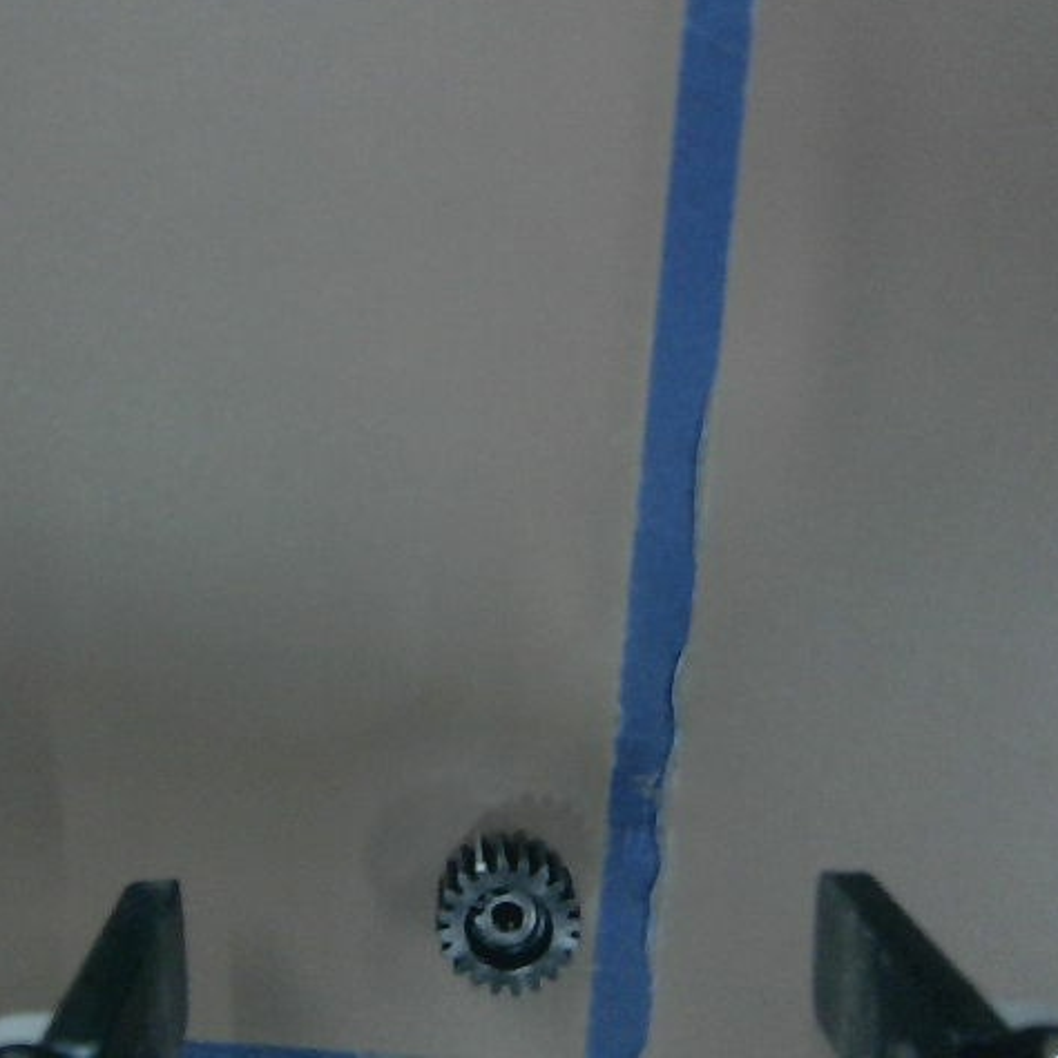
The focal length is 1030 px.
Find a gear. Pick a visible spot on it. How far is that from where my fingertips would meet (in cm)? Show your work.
Where the fingertips would meet: at (492, 897), depth ≈ 16.0 cm
Gear: at (507, 911), depth ≈ 16.2 cm
Forward = object depth - fingertip depth = 16.2 - 16.0 = 0.2 cm
Right of the fingertips ≈ 0.3 cm
Down from the fingertips ≈ 0.3 cm
Distance = sqrt(forward^2 + right^2 + down^2) = sqrt(0.2^2 + 0.3^2 + 0.3^2) = 0.5 cm
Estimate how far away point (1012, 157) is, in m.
0.152
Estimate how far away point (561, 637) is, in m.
0.161
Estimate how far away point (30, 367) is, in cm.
15.7
